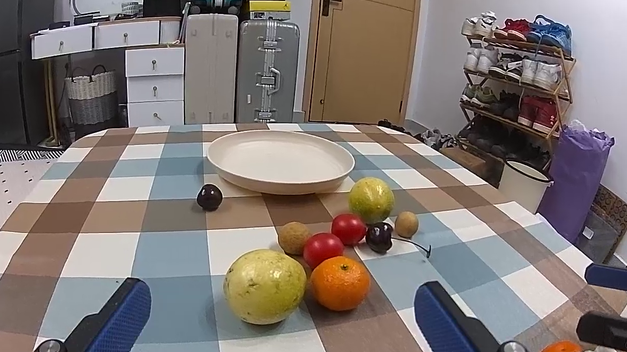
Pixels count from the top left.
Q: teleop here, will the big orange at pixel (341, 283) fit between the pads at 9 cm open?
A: Yes.
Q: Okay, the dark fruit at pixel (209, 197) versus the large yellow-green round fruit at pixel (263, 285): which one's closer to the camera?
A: The large yellow-green round fruit.
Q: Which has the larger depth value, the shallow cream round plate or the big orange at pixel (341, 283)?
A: The shallow cream round plate.
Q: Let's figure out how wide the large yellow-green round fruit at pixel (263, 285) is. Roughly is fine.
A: 5 cm.
